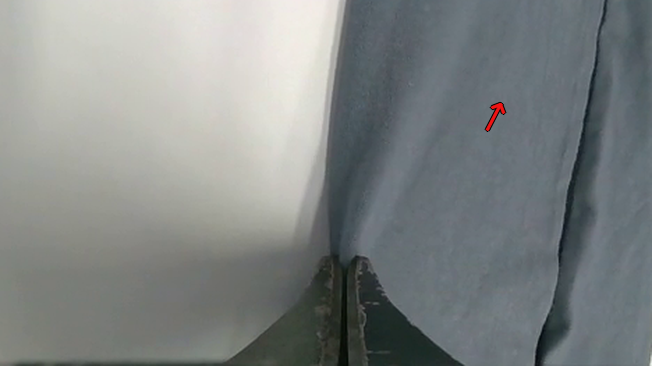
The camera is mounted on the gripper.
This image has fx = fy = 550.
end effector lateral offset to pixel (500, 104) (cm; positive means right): 5.6
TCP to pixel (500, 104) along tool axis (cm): 6.7
